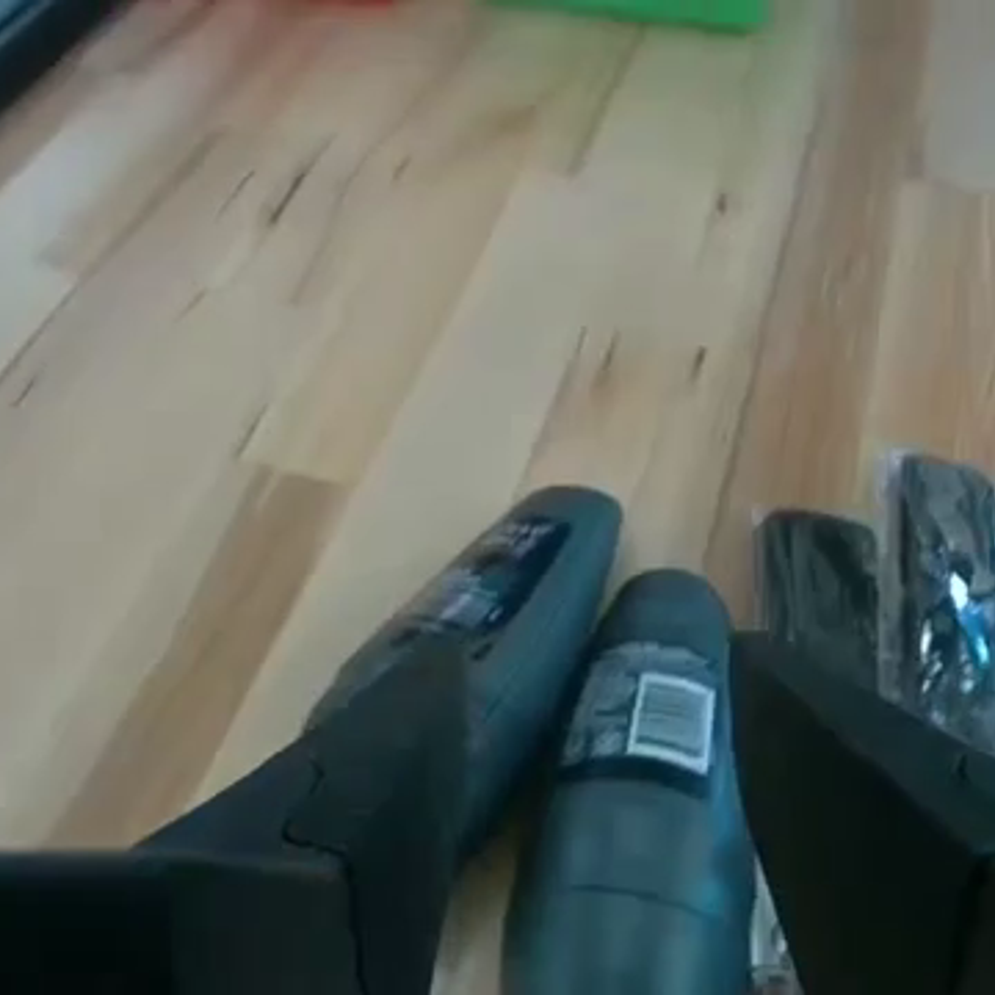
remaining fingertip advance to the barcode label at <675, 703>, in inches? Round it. 2 in
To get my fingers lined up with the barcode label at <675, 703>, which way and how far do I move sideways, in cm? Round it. right: 2 cm
